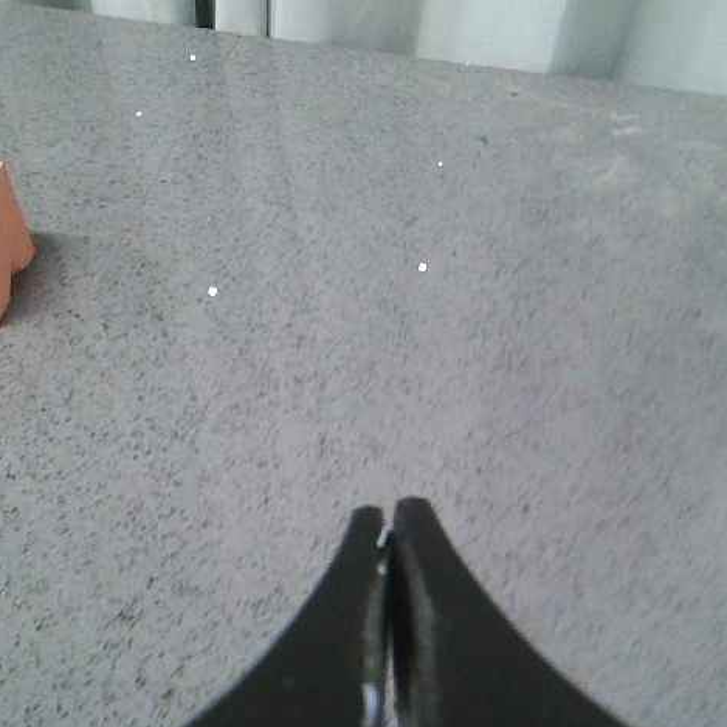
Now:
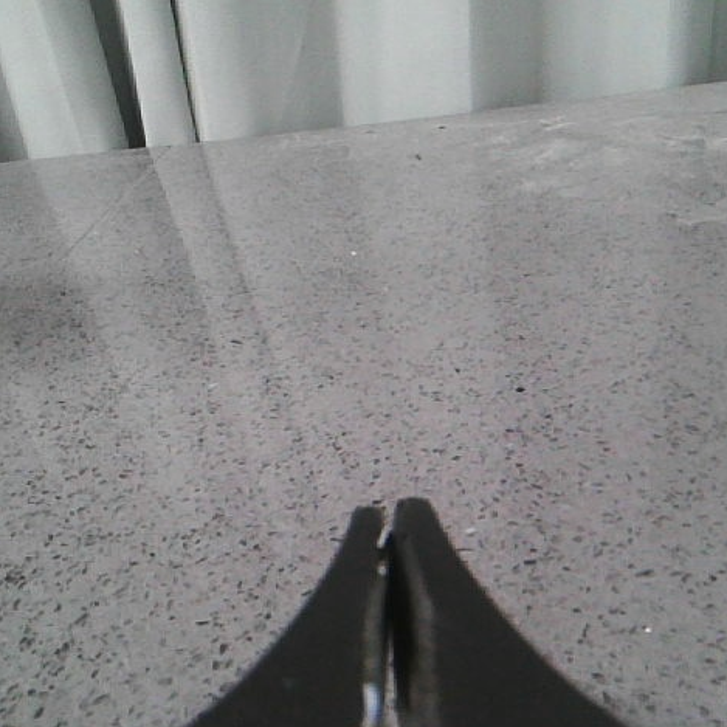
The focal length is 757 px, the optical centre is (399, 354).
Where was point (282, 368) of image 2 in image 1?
[338, 426]
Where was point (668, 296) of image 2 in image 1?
[668, 427]
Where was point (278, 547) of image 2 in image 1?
hidden
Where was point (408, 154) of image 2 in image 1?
[475, 131]
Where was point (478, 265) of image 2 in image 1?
[517, 334]
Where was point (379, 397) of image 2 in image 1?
[414, 487]
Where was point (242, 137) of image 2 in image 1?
[314, 43]
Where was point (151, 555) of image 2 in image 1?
[230, 619]
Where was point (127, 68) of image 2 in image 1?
out of view
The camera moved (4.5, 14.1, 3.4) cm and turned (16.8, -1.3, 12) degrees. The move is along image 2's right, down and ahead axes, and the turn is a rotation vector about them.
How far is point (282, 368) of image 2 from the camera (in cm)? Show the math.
Same point in image 1: (338, 426)
Lens distortion: small
Corrected for the turn = (338, 426) rotated by (-16.8, 1.3, -12) degrees = (393, 672)
Shift in y = 672 - 368 = 304 px
Pixels from centre = 672 - 354 = 318 px
Depth = (focal length · move down - pixels from centre · move ahead) / shift = (757 · 14.1 - 318 · 3.4) / 304 = (10673.7 - 1081.2) / 304 = 9592.5 / 304 = 31.6 cm
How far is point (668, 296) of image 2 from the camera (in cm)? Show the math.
Same point in image 1: (668, 427)
Lens distortion: small
Corrected for the turn = (668, 427) rotated by (-16.8, 1.3, -12) degrees = (740, 598)
Shift in y = 598 - 296 = 302 px
Pixels from centre = 598 - 354 = 244 px
Depth = (focal length · move down - pixels from centre · move ahead) / shift = (757 · 14.1 - 244 · 3.4) / 302 = (10673.7 - 829.6) / 302 = 9844.1 / 302 = 32.6 cm
